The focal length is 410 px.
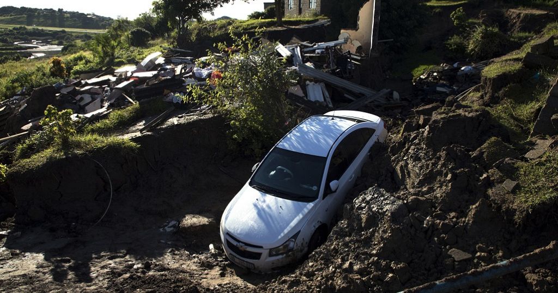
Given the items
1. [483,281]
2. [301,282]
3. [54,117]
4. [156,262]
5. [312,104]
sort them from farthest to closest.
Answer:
[312,104]
[54,117]
[156,262]
[301,282]
[483,281]

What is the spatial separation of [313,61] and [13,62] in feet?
81.8

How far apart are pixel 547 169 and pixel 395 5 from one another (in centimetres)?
1613

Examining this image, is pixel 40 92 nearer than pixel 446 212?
No

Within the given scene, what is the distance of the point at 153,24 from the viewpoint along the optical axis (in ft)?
127

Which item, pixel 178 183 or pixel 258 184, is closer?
pixel 258 184

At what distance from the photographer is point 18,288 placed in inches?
227

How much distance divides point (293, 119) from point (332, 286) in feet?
19.4

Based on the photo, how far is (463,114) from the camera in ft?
22.5

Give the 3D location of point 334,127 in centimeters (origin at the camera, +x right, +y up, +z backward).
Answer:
(109, 37, -797)

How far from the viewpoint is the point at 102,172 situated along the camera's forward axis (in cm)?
880

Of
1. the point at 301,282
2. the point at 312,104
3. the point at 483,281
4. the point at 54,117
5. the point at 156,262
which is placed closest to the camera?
the point at 483,281

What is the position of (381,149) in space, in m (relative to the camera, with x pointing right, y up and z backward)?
(1.93, -0.06, -7.65)

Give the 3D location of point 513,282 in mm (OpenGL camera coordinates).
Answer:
(2511, -1465, -4367)

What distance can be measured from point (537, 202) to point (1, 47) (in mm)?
61938

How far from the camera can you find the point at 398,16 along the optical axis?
19734 millimetres

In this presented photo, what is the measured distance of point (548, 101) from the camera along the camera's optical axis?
6961 millimetres

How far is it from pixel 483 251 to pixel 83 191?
7501 millimetres

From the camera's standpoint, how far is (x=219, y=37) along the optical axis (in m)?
25.5

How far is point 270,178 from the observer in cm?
715

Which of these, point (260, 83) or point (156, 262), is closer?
point (156, 262)

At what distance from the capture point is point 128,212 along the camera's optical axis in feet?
27.7

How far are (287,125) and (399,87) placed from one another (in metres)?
7.83
